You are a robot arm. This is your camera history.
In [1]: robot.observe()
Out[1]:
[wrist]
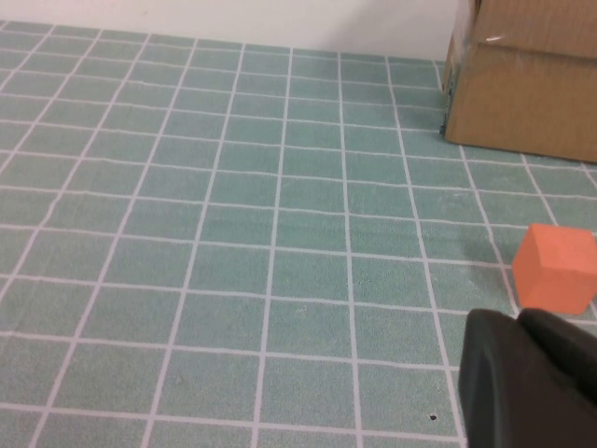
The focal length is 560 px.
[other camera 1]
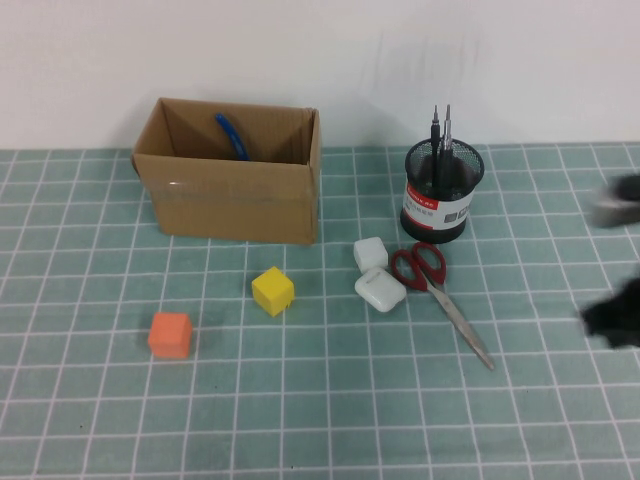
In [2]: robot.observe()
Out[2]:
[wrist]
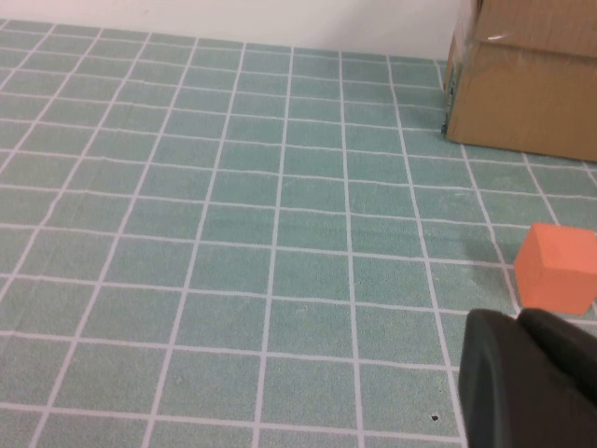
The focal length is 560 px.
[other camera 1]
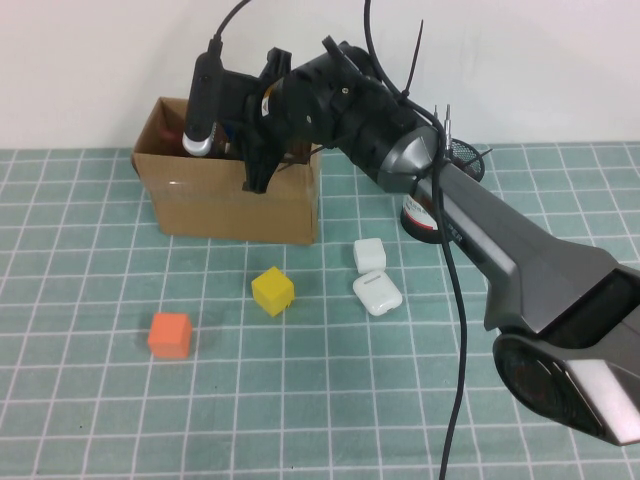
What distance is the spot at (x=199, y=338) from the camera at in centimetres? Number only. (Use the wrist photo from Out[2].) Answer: 31
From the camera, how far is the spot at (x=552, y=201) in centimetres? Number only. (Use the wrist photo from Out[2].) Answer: 42
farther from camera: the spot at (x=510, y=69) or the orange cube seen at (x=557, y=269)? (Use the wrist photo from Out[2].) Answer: spot at (x=510, y=69)
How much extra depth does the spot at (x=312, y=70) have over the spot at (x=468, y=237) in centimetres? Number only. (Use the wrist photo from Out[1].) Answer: 18
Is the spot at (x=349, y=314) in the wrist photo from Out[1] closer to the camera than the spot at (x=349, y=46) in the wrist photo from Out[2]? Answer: Yes
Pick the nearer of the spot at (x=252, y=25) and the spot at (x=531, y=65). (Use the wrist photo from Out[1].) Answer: spot at (x=531, y=65)
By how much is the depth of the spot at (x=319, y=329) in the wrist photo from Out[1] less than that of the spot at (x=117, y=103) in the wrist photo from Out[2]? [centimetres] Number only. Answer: 17
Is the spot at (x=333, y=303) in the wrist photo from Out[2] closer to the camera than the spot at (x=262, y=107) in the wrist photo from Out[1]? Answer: Yes
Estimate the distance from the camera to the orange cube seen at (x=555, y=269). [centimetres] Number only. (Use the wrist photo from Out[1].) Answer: 32
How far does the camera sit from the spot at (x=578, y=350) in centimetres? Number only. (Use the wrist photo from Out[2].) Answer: 9
